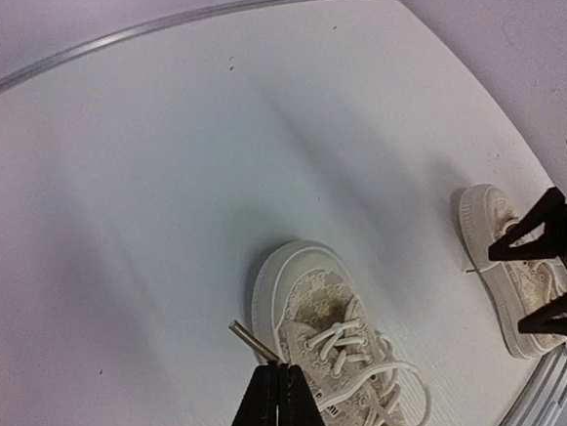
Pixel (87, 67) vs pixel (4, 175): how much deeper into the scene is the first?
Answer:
7.7 cm
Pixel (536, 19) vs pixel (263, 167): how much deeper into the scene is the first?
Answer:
6.4 cm
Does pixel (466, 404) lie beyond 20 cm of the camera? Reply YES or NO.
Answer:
YES
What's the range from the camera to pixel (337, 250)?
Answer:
34.1 cm
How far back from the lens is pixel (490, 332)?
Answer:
35.0 cm
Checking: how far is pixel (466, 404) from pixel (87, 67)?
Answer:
62.9 cm
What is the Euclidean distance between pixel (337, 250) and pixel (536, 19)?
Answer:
58.3 cm
